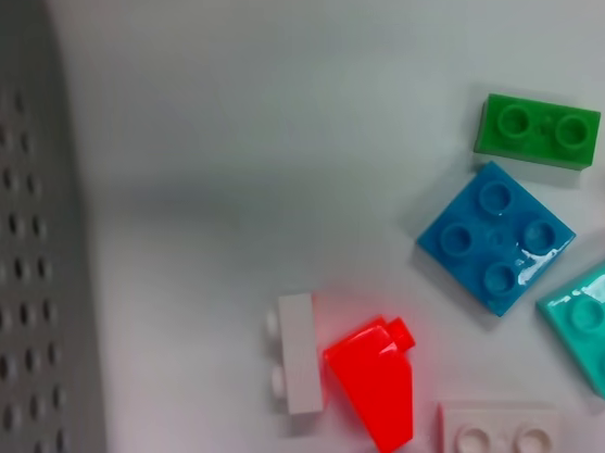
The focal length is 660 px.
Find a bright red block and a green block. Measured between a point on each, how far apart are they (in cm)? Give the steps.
Bright red block: pixel (370, 365), depth: about 17.5 cm
Green block: pixel (525, 129), depth: about 18.3 cm
Offset across the image: about 7.6 cm
Depth offset = 18.3 - 17.5 = 0.8 cm
Straight-line distance = sqrt(offset across the image^2 + depth offset^2) = sqrt(7.6^2 + 0.8^2) = 7.6 cm
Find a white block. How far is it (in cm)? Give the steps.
Location: (474, 426)
Opposite edges: (441, 427), (558, 427)
Apparent size = 558 - 441 = 117 px
Real size: about 3.0 cm
Depth = focal length * real size / apparent size = 660 * 3.0 / 117 = 16.9 cm
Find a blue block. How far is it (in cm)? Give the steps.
Location: (495, 238)
Opposite edges: (453, 200), (538, 277)
Apparent size = sqrt((538 - 453)^2 + (277 - 200)^2) = 115 px
Real size: about 3.1 cm
Depth = focal length * real size / apparent size = 660 * 3.1 / 115 = 17.8 cm
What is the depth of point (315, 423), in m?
0.188
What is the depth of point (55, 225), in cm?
16.9
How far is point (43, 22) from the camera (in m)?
0.190
